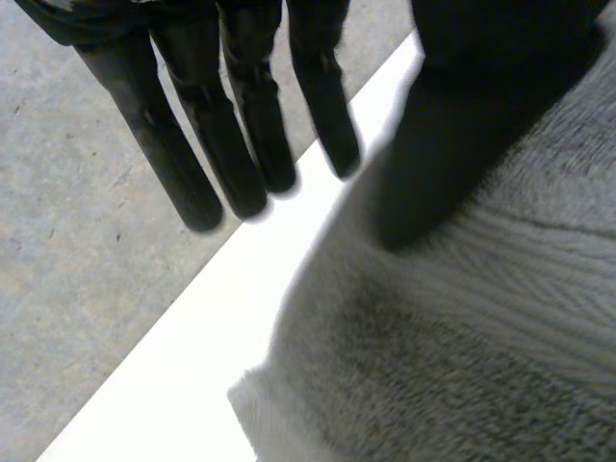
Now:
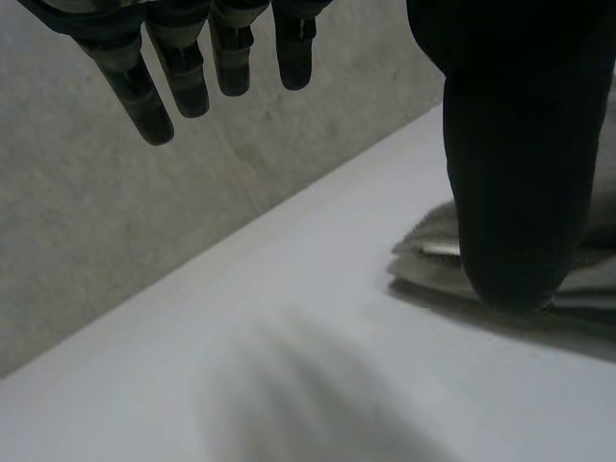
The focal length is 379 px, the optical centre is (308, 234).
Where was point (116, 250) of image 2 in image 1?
[113, 271]
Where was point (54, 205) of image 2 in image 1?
[5, 233]
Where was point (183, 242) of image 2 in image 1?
[196, 236]
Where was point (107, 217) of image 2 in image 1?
[85, 229]
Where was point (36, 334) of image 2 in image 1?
[39, 413]
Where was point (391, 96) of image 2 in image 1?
out of view
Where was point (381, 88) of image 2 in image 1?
out of view
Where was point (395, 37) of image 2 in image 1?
out of view
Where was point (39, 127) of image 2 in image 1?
out of view
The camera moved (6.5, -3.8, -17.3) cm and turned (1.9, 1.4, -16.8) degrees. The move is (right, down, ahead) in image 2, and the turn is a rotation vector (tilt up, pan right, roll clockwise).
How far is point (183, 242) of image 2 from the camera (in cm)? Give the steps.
Same point in image 1: (196, 236)
Lens distortion: small
Without the rotation = (196, 236) rotated by (-1.9, -1.4, 16.8) degrees = (188, 214)
Shift in y = 214 - 242 = -28 px
Pixels from centre = 214 - 234 = -20 px
Depth = (focal length * move down - pixels from centre * move ahead) / shift = (379 * (-3.8) - (-20) * (-17.3)) / (-28) = (-1440.2 - 346) / (-28) = -1786.2 / (-28) = 63.8 cm
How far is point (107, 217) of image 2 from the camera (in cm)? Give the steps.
Same point in image 1: (85, 229)
Lens distortion: small
Without the rotation = (85, 229) rotated by (-1.9, -1.4, 16.8) degrees = (82, 175)
Shift in y = 175 - 217 = -42 px
Pixels from centre = 175 - 234 = -59 px
Depth = (focal length * move down - pixels from centre * move ahead) / shift = (379 * (-3.8) - (-59) * (-17.3)) / (-42) = (-1440.2 - 1020.7) / (-42) = -2460.9 / (-42) = 58.6 cm
